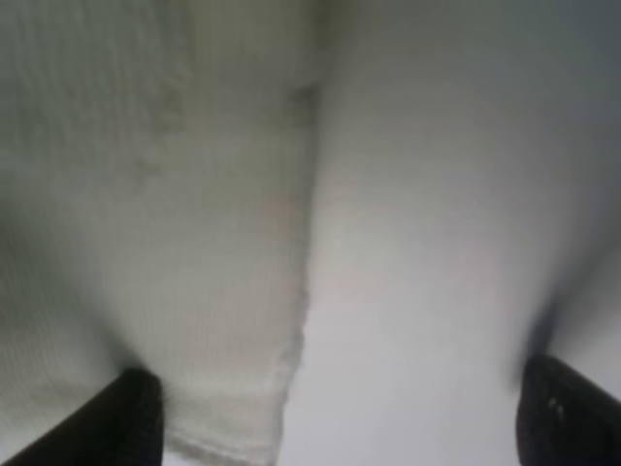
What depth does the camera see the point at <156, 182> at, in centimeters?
It's 9.0 centimeters away.
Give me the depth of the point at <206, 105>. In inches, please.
3.3 inches.
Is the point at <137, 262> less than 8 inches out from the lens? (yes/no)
Yes
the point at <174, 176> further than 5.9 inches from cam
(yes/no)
No
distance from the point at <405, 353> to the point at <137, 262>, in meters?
Around 0.053 meters.
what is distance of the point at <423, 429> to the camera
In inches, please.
Close to 5.1 inches.
